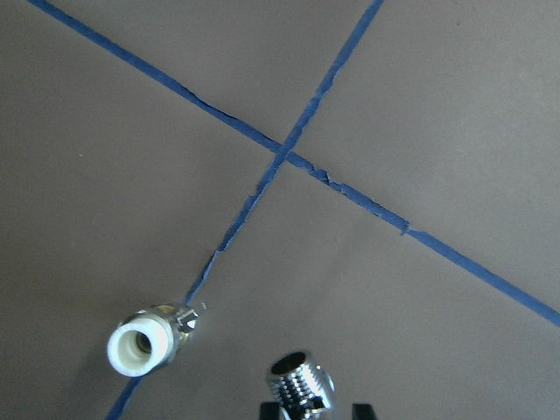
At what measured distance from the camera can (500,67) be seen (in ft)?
1.185

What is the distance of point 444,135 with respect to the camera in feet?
1.169

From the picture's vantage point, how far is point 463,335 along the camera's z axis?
0.337 meters

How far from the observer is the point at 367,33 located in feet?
1.212

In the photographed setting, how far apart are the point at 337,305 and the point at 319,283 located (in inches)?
0.92

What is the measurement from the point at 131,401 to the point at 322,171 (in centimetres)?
25.4

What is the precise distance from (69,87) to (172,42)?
0.341 feet

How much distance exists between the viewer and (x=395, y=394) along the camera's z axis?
0.334 meters

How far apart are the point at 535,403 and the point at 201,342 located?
0.280m

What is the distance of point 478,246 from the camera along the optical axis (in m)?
0.345

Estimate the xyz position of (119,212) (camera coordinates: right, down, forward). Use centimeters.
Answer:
(-14.4, 0.3, 35.9)

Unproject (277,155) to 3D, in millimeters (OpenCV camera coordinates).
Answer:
(-3, -48, 360)

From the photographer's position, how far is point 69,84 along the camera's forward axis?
374 mm

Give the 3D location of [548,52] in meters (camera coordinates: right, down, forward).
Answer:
(0.240, -0.141, 0.362)

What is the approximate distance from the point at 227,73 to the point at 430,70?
0.601ft

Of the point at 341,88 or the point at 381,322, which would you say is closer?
the point at 381,322

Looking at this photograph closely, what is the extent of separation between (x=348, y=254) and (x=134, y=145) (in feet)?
0.703

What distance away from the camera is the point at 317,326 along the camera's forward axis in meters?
0.342

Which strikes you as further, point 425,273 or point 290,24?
point 290,24

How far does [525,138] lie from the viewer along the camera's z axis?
0.354 meters
